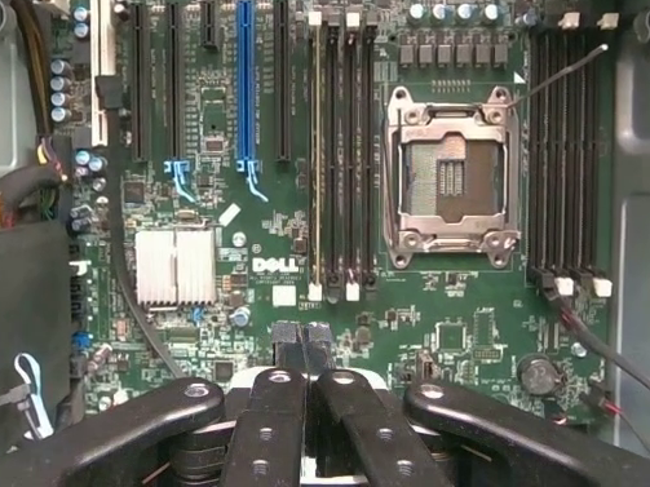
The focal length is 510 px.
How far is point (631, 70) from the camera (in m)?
0.281
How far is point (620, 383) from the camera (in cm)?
28.7
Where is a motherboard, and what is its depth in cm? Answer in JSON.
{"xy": [345, 160], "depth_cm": 29.4}
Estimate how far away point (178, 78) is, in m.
0.290
